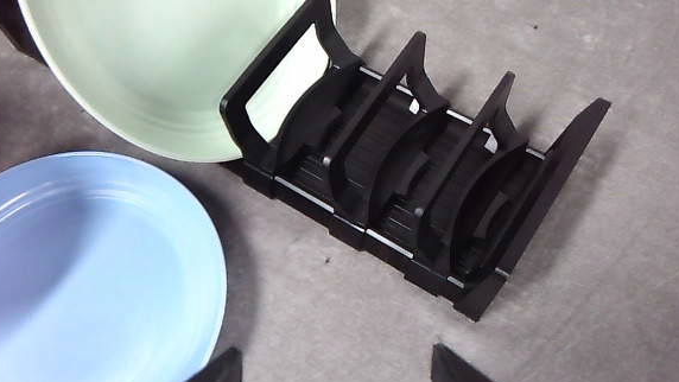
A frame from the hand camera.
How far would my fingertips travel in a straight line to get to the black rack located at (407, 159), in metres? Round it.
0.24 m.
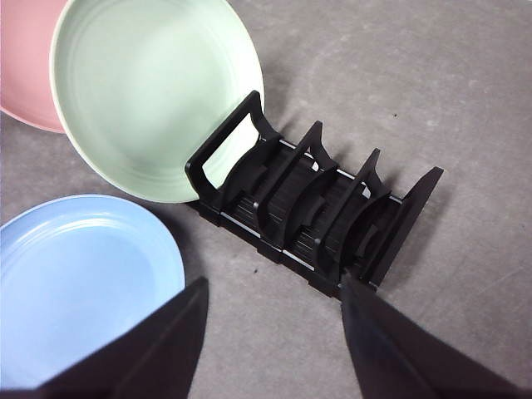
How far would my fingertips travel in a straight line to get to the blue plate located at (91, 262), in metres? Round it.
0.28 m.
